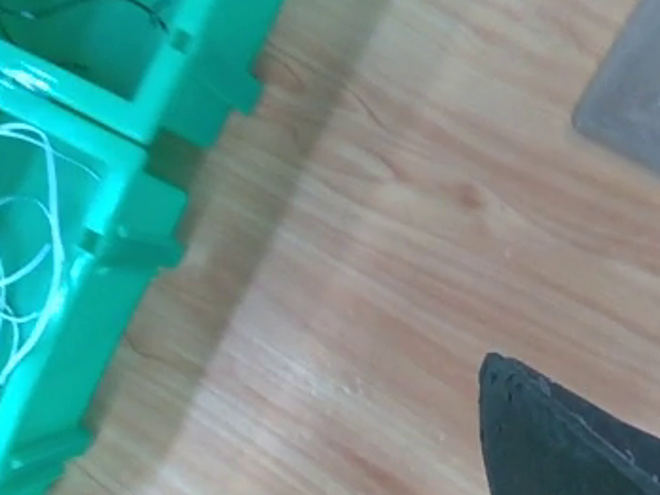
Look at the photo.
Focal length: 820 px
Straight-line distance, pixel 641,14 to pixel 97,239 (cm)? 20.0 centimetres
What's the z-distance of pixel 387,253 from the camera (cm)? 32.4 centimetres
How far does pixel 509,141 lie from the point of view of this shot (cm)? 31.8 centimetres
What distance separates pixel 262,393 from pixel 397,403 (cm)? 5.4 centimetres
Q: distance between pixel 387,253 and pixel 23,14 (cm)? 18.4 centimetres
Pixel 23,14 vs pixel 97,239, which is nearer the lens? pixel 97,239
